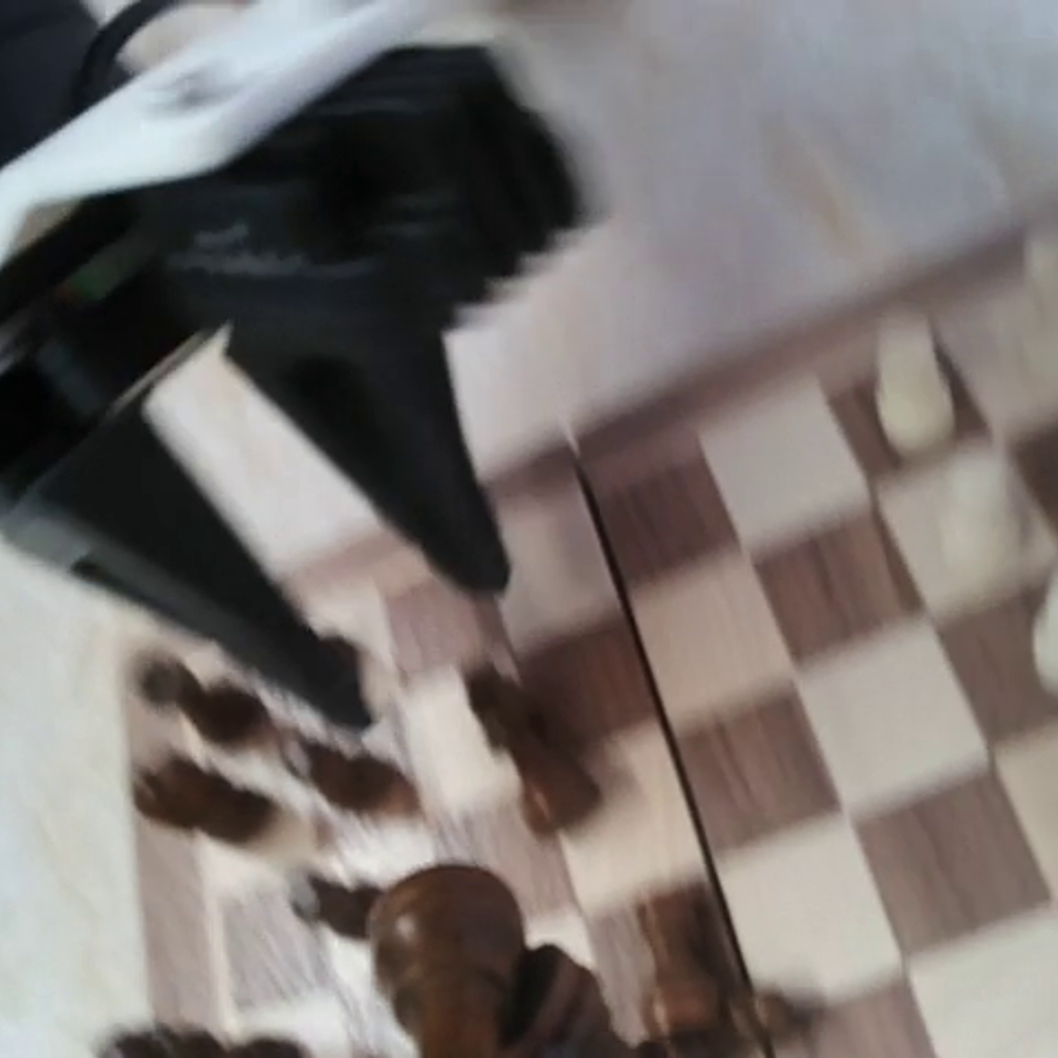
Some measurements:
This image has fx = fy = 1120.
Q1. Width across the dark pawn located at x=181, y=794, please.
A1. Close to 0.6 inches.

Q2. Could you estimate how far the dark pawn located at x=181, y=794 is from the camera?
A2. Maybe 9.6 inches.

